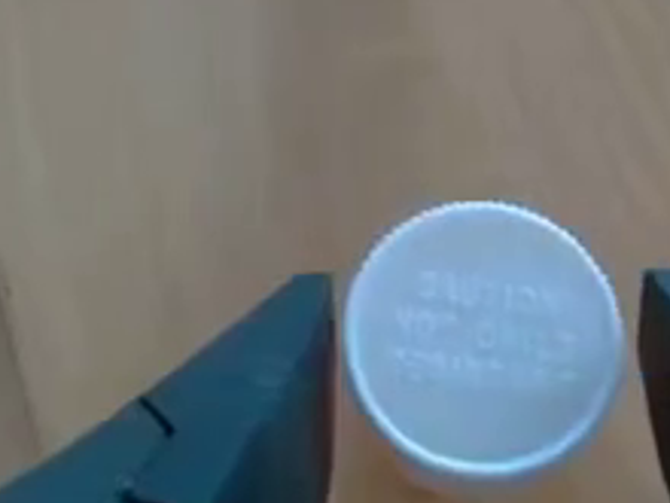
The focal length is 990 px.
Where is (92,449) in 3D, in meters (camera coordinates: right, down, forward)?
(-0.016, 0.013, 0.069)

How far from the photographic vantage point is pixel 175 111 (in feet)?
0.551

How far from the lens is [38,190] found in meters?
0.166

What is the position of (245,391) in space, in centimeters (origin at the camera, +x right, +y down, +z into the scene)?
(-0.7, 1.0, 7.7)

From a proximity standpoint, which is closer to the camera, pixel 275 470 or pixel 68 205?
pixel 275 470

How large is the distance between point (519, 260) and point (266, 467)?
1.44 inches

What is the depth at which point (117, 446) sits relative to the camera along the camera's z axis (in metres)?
0.069

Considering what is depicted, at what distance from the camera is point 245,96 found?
0.168 m

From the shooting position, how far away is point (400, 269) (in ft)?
0.324

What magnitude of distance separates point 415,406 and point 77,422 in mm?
77

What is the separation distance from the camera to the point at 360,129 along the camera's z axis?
0.162 metres

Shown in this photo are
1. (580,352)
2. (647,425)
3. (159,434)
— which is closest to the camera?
(159,434)

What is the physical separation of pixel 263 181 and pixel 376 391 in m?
0.074

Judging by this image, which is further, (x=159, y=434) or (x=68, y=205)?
(x=68, y=205)

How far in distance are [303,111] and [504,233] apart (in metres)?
0.073

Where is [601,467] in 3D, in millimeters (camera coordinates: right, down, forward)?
(40, 32, 146)

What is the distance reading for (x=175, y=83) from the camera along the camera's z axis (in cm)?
16.9

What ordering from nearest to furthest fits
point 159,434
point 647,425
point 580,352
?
point 159,434
point 580,352
point 647,425

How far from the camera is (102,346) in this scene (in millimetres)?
158

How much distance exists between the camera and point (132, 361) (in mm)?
157

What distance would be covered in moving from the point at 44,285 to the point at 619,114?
0.320 feet
